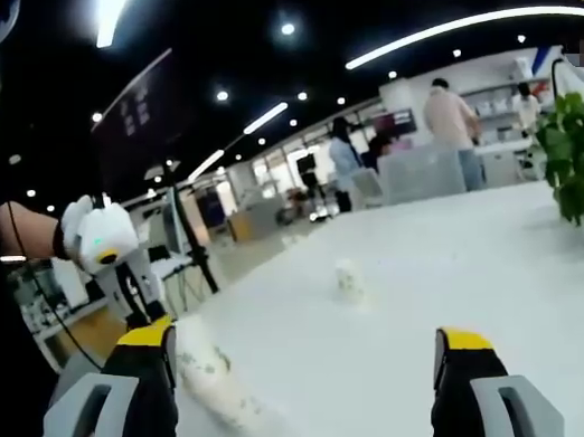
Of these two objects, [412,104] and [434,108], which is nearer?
[434,108]

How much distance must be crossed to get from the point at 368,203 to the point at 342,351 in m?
2.267

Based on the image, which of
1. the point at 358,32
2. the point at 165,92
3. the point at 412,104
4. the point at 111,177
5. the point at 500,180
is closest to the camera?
the point at 165,92

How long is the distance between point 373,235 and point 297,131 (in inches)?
197.95

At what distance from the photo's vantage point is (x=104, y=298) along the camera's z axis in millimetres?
209

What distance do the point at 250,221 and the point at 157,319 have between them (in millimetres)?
5026

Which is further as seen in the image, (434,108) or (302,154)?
(302,154)

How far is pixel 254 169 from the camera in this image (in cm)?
539.5

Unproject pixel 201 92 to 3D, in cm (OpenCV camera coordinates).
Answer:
(-142.4, -198.3, 315.9)

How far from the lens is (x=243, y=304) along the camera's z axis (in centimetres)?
61.9

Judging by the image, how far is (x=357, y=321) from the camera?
1.252ft

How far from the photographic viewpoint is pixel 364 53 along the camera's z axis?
3172 mm

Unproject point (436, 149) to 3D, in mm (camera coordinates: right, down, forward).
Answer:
(669, -331, 927)

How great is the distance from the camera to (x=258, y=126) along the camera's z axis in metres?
5.191

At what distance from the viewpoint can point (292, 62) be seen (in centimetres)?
315.2

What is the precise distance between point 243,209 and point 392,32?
4550mm

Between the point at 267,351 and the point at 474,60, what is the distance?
551.6 centimetres

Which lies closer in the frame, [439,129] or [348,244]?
[348,244]

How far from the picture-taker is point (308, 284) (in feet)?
2.007

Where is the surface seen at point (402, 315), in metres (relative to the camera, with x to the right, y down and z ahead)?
(0.184, 0.163, 0.344)

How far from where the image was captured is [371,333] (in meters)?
0.334

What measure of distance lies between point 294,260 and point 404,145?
103.49 inches

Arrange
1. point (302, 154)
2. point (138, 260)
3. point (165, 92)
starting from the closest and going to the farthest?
point (138, 260) < point (165, 92) < point (302, 154)
